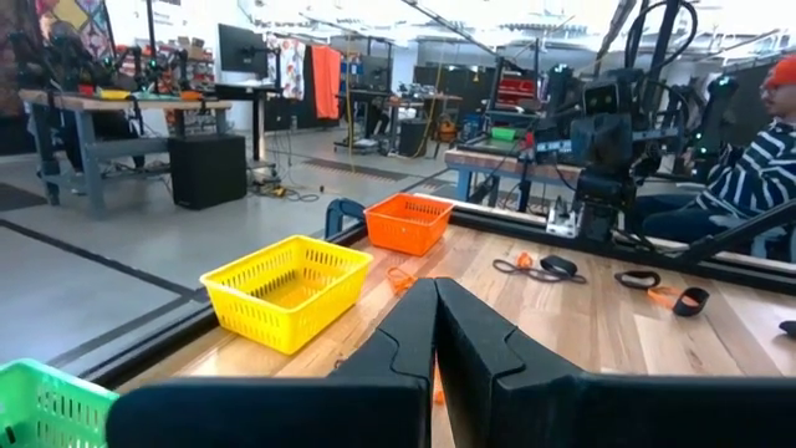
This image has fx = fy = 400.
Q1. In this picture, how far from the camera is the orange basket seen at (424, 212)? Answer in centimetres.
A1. Estimated at 77.2 cm.

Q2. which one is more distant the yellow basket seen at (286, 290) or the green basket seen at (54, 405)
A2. The yellow basket is the farther one.

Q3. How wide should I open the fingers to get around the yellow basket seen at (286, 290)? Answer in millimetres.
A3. I'd say 166 mm.

